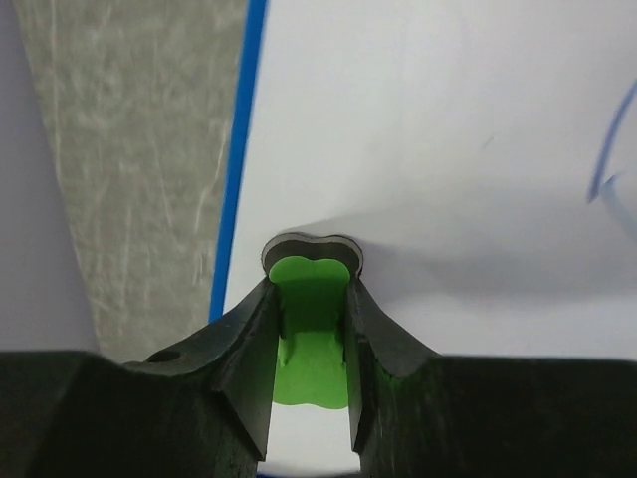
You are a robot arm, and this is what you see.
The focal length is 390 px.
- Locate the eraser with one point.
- <311, 330>
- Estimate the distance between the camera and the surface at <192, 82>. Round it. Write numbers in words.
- Thirty centimetres
